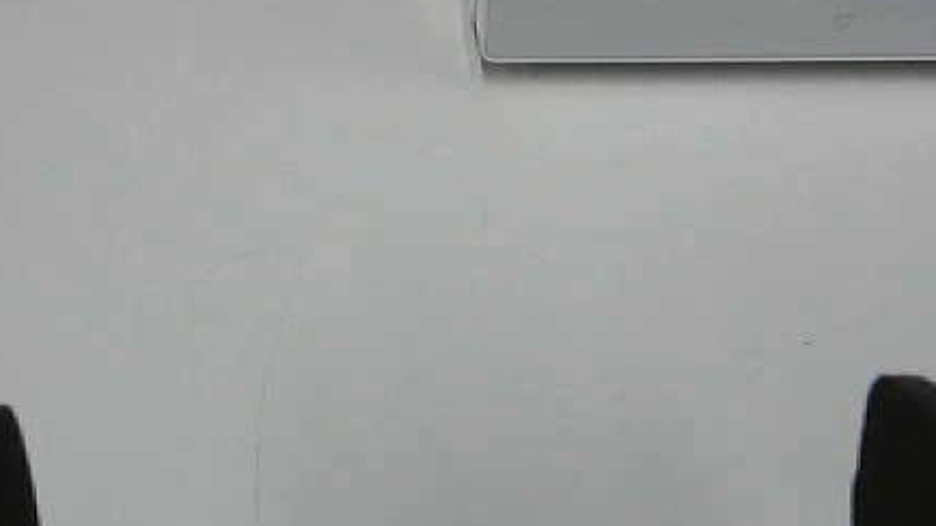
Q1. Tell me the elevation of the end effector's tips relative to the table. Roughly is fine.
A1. 245mm

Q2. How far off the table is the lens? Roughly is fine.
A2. 357mm

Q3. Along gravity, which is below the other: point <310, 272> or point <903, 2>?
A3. point <310, 272>

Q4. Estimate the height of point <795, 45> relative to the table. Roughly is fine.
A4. 22mm

